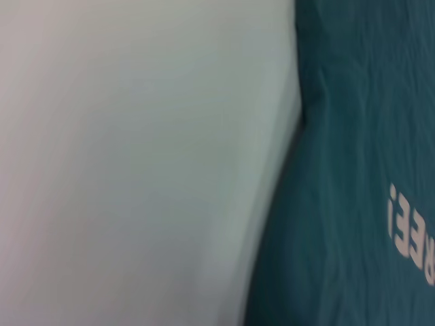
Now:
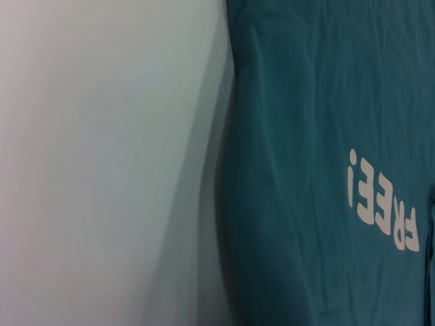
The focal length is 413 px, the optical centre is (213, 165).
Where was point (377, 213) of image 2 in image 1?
[411, 247]
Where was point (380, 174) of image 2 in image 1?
[415, 211]
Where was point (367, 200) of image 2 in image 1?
[403, 233]
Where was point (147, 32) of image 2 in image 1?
[243, 69]
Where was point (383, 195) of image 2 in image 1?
[416, 230]
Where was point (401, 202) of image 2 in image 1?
[431, 239]
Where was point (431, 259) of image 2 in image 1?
out of view
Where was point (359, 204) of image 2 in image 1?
[397, 236]
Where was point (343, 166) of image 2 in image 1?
[384, 198]
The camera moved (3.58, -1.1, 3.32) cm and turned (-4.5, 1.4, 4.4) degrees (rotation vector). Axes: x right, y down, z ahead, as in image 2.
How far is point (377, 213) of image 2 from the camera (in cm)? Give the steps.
Same point in image 1: (411, 247)
Lens distortion: small
Without the rotation = (411, 247) rotated by (4.5, -1.4, -4.4) degrees = (401, 198)
Shift in x = 401 - 377 = 24 px
Pixels from centre = 401 - 213 = 188 px
Depth = (focal length * move right - pixels from centre * move ahead) / shift = (413 * 3.58 - 188 * 3.32) / 24 = (1478.54 - 624.16) / 24 = 854.38 / 24 = 35.6 cm
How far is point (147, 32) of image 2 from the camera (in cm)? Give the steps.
Same point in image 1: (243, 69)
Lens distortion: small
Without the rotation = (243, 69) rotated by (4.5, -1.4, -4.4) degrees = (225, 33)
Shift in x = 225 - 147 = 78 px
Pixels from centre = 225 - 213 = 12 px
Depth = (focal length * move right - pixels from centre * move ahead) / shift = (413 * 3.58 - 12 * 3.32) / 78 = (1478.54 - 39.84) / 78 = 1438.7 / 78 = 18.4 cm
